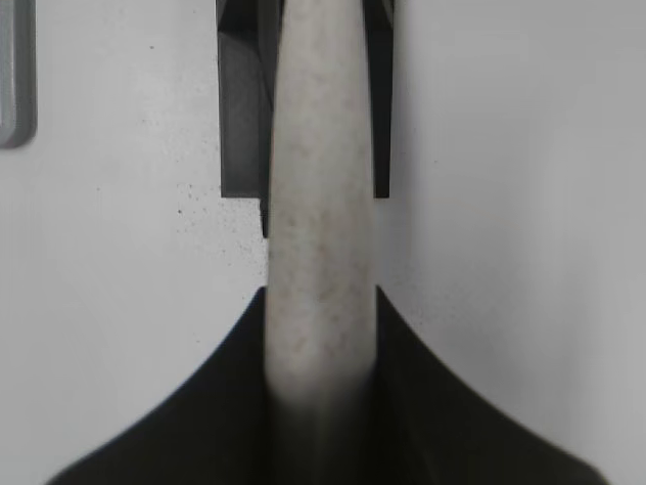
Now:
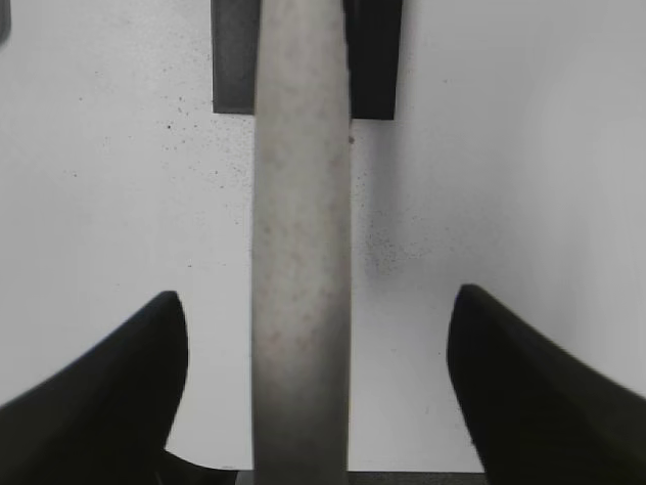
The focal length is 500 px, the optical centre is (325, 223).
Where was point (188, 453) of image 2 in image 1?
out of view
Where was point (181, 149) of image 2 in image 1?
[191, 232]
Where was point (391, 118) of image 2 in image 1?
[387, 196]
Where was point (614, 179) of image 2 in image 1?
[604, 245]
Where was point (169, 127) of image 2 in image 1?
[180, 212]
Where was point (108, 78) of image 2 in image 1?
[125, 170]
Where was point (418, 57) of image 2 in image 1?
[409, 141]
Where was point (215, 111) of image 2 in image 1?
[222, 195]
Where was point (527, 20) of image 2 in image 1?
[508, 104]
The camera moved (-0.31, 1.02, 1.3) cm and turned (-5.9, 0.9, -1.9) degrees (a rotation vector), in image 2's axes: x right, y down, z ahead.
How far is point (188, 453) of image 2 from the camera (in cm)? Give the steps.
In image 1: out of view, so can't triangulate
Estimated depth ≈ 26.5 cm
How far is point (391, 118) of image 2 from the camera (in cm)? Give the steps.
In image 1: (387, 196)
Lens distortion: small
Corrected for the turn = (387, 196) rotated by (5.9, -0.9, 1.9) degrees = (381, 146)
Shift in y = 146 - 118 = 28 px
Pixels from centre = 146 - 223 = -77 px
Depth = (focal length · move down - pixels from centre · move ahead) / shift = (500 · 1.02 - (-77) · 1.3) / 28 = (510 - (-100.1)) / 28 = 610.1 / 28 = 21.8 cm
